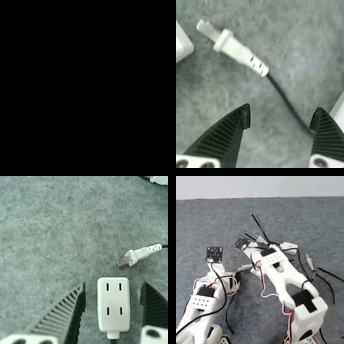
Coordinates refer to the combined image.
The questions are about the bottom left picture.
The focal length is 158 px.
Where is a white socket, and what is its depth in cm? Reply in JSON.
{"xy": [113, 303], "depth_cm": 14.5}
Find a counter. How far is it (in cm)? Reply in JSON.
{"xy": [42, 228], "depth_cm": 17.8}
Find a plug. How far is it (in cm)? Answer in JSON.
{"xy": [137, 254], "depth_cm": 16.3}
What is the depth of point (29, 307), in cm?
15.5
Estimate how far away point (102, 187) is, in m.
0.200
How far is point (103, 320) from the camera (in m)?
0.143
